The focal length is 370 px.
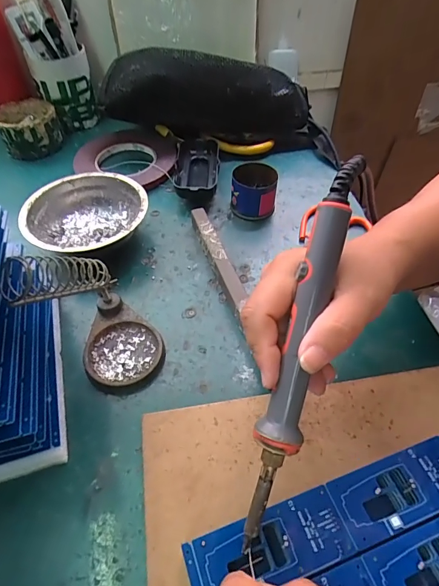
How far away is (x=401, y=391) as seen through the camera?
296 millimetres

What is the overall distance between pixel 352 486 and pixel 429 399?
0.107 meters

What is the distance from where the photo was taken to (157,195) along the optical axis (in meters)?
0.465

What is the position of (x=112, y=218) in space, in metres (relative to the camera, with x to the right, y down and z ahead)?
(-0.124, -0.086, 0.430)

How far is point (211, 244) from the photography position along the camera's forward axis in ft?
1.257

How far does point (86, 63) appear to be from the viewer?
0.519m

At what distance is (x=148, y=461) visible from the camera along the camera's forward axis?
0.871ft

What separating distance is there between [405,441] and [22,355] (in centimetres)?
28.7

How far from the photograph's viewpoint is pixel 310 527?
0.725ft

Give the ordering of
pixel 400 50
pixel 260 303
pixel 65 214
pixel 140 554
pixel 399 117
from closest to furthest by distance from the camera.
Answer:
pixel 260 303
pixel 140 554
pixel 65 214
pixel 400 50
pixel 399 117

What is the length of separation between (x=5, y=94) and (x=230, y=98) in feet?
1.039

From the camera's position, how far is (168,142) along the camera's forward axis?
0.516 metres

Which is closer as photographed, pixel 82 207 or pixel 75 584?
pixel 75 584

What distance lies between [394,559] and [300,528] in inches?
2.15

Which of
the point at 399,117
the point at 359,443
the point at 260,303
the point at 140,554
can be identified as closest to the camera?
the point at 260,303

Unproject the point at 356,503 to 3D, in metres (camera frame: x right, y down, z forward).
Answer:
(0.086, 0.133, 0.229)

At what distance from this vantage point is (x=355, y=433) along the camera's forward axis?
0.905ft

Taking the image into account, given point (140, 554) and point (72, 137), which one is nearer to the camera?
point (140, 554)

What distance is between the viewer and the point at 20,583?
0.725 ft

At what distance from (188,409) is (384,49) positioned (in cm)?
60.0

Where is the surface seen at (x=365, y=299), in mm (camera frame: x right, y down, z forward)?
(77, 3, 196)

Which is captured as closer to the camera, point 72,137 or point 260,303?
point 260,303

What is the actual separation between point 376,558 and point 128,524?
155 mm
